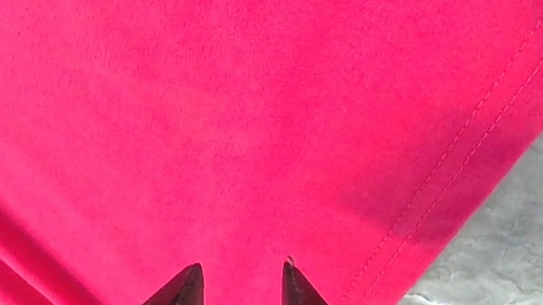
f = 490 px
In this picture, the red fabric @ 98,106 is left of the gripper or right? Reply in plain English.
I'd say left.

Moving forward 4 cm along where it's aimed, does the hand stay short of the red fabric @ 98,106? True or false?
True

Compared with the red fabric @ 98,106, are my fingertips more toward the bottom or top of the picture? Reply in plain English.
The fingertips are nearer the bottom of the picture than the red fabric @ 98,106.

